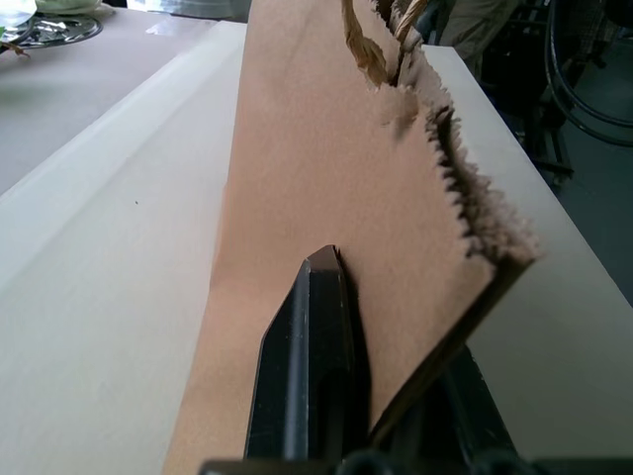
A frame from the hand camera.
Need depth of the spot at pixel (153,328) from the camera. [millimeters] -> The range from the camera to the spot at pixel (153,328) is 170 mm.
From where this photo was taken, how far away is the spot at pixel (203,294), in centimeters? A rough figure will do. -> The z-distance from the camera to the spot at pixel (203,294) is 19 cm.
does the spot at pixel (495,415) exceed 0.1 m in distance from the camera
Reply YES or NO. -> NO
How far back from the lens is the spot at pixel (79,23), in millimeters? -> From the lens, the spot at pixel (79,23) is about 492 mm away.
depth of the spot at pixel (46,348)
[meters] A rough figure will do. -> In this image, the depth of the spot at pixel (46,348) is roughly 0.16 m.
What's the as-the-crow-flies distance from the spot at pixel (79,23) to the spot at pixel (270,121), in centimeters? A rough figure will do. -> As the crow flies, the spot at pixel (79,23) to the spot at pixel (270,121) is 52 cm.
